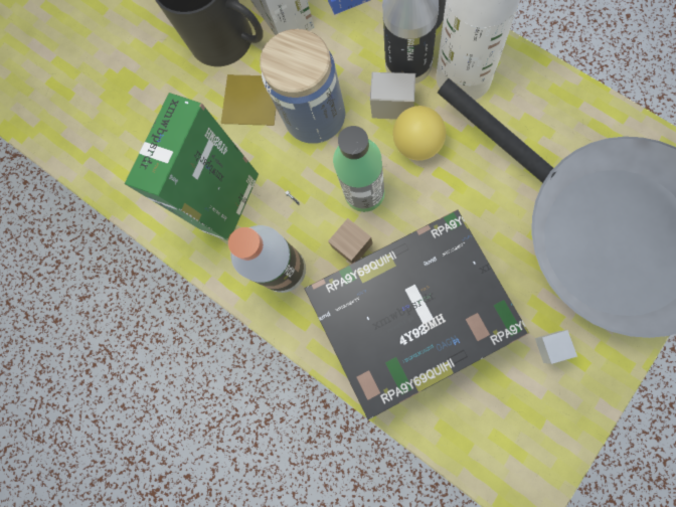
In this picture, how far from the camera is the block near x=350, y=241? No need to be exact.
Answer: 56 cm
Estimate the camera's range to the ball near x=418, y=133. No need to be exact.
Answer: 55 cm
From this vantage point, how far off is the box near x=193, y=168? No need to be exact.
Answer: 48 cm
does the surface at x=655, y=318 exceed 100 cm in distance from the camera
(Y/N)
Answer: N
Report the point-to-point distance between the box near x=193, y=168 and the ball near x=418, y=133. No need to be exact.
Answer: 26 cm
